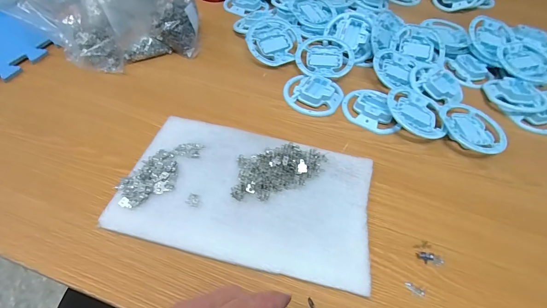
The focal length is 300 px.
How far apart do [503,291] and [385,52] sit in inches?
16.84

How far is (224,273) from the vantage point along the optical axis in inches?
12.75

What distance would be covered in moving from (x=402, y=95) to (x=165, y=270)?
1.458ft

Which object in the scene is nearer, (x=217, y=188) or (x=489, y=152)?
(x=217, y=188)

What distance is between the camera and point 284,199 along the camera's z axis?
1.247 ft

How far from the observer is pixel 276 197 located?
38.1 cm

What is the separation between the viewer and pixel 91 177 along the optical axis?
1.266 ft

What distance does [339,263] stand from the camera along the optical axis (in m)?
0.333

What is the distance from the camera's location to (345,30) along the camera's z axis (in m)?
0.594

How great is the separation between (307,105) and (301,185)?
169 mm

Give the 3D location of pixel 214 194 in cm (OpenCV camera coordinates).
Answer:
(-7.3, 5.0, 37.4)

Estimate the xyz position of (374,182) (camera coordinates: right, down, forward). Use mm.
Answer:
(140, 40, 420)

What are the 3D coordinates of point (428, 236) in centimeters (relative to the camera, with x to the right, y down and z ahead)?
(19.1, 10.2, 37.2)

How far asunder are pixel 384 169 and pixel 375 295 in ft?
0.574

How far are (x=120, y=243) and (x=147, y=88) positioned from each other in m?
0.274

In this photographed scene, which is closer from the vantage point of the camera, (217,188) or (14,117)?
(217,188)

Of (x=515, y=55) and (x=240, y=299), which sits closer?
(x=240, y=299)

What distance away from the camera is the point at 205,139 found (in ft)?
1.416

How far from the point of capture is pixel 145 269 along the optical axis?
1.054ft

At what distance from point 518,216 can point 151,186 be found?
46.9cm

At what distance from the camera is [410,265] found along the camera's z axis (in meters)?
0.350

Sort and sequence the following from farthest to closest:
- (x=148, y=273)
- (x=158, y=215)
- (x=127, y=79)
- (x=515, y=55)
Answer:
(x=515, y=55) → (x=127, y=79) → (x=158, y=215) → (x=148, y=273)

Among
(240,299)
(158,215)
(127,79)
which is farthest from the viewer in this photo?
(127,79)
